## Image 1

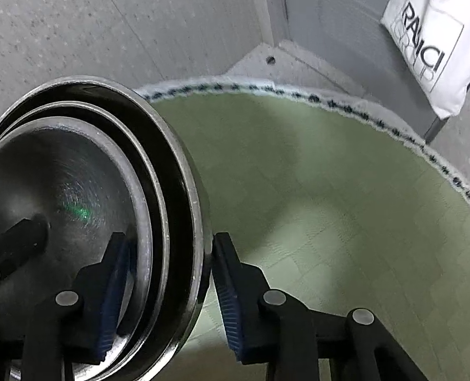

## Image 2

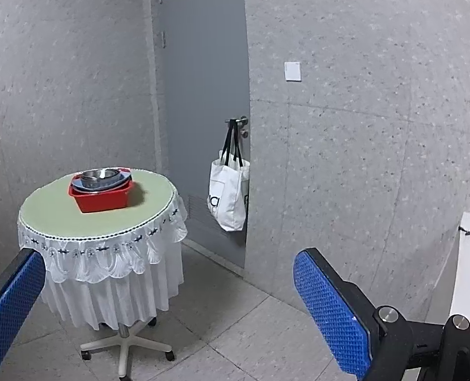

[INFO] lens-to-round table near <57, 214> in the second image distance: 838 millimeters.
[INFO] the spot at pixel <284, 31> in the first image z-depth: 1192 millimeters.
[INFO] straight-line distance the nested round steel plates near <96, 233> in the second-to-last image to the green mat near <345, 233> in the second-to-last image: 136 millimeters.
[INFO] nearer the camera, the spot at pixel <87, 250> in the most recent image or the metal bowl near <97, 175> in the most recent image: The spot at pixel <87, 250> in the most recent image.
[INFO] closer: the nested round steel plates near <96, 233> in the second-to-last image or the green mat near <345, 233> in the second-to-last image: The nested round steel plates.
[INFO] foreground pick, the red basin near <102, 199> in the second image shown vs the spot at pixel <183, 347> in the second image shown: The red basin near <102, 199> in the second image shown.
